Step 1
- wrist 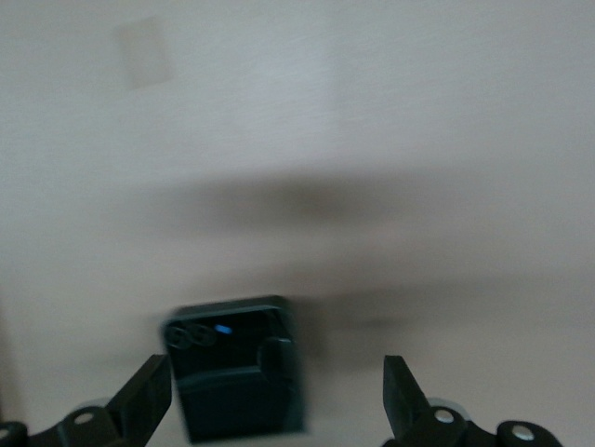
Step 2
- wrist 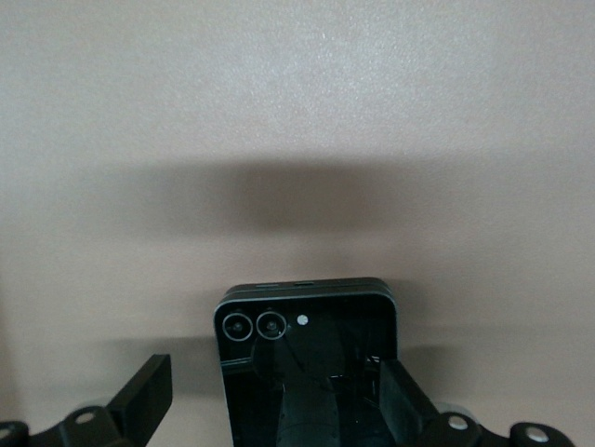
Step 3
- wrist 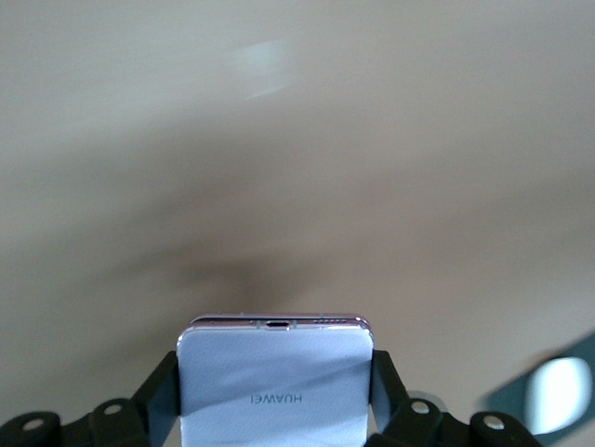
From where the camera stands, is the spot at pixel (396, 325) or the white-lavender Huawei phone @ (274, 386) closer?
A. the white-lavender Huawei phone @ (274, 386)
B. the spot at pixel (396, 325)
A. the white-lavender Huawei phone @ (274, 386)
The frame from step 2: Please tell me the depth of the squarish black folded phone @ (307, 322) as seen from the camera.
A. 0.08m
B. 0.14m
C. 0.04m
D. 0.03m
B. 0.14m
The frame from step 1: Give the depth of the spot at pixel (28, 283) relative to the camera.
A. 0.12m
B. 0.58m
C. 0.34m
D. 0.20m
D. 0.20m
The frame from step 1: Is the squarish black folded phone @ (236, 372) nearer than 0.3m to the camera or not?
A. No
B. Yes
B. Yes
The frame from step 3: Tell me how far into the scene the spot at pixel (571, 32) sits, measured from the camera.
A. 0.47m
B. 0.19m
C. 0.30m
C. 0.30m
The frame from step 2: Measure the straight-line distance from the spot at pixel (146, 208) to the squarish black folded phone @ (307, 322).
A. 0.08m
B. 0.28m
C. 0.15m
A. 0.08m
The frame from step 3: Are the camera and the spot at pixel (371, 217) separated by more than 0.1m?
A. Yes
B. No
A. Yes
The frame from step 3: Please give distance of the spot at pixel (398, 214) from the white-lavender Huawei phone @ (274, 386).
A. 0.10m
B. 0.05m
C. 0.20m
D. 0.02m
C. 0.20m
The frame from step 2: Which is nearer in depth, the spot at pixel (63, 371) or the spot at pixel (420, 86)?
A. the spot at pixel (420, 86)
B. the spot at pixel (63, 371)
A. the spot at pixel (420, 86)
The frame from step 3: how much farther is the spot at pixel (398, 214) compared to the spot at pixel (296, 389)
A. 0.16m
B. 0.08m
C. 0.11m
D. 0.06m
A. 0.16m
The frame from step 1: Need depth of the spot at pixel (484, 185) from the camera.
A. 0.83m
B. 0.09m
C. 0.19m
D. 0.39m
C. 0.19m
